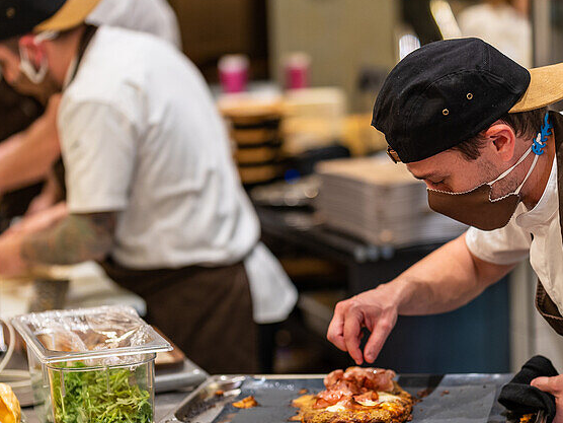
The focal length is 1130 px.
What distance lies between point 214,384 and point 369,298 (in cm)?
35

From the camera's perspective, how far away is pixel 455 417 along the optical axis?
1.97 meters

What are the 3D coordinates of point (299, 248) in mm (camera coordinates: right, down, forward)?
(71, 146, 4508)

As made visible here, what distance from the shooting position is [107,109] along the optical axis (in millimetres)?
3218

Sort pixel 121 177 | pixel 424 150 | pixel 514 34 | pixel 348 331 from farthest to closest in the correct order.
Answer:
pixel 514 34, pixel 121 177, pixel 348 331, pixel 424 150

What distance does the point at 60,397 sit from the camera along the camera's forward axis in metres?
1.90

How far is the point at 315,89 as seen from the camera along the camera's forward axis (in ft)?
25.3

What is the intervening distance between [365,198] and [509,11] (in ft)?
5.22

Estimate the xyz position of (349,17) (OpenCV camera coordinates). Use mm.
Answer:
(468, -1318, 7732)

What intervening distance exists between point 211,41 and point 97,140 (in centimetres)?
467

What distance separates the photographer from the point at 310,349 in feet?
14.7

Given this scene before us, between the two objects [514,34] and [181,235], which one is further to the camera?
[514,34]

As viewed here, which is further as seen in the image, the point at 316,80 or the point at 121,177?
the point at 316,80

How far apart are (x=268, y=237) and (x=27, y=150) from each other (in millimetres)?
1177

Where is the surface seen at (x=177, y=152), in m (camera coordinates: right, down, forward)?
(-0.31, -0.18, 3.43)

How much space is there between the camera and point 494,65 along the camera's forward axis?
1.79 meters

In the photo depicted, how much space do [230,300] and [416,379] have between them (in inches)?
58.3

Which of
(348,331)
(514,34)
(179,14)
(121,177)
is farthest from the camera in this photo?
(179,14)

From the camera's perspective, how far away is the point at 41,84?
11.2 ft

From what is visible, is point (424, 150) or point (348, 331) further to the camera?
point (348, 331)

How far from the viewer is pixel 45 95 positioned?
350cm

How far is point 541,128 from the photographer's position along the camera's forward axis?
1.89 meters

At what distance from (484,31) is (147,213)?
6.90 ft
